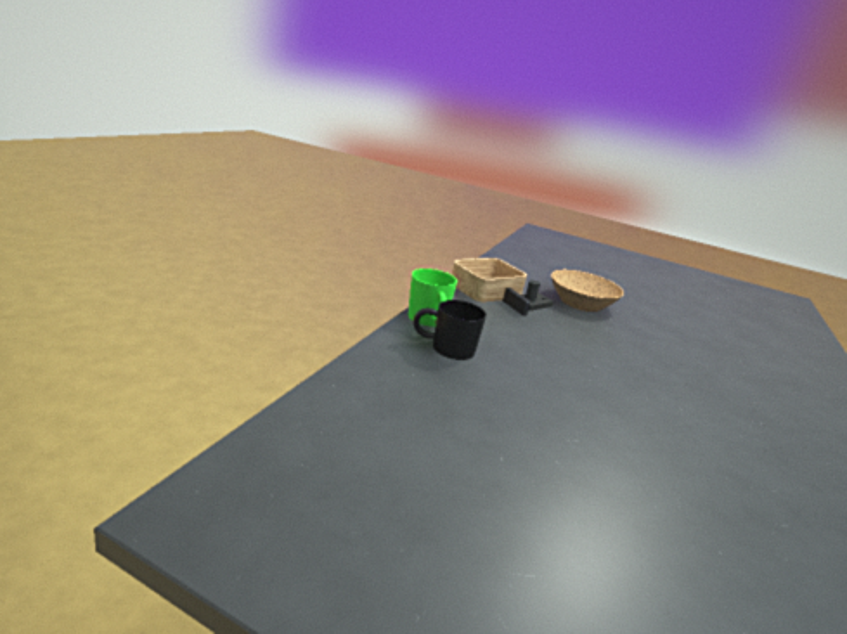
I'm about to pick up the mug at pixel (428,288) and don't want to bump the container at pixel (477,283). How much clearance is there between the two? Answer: ~108 millimeters.
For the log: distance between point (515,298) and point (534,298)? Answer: ~44 millimeters.
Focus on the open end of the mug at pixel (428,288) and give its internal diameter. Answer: ~70 millimeters.
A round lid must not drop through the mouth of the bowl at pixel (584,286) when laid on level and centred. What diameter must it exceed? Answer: ~136 millimeters.
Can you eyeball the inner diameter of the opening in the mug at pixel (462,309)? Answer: ~69 millimeters.
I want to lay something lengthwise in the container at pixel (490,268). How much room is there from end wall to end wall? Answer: ~111 millimeters.
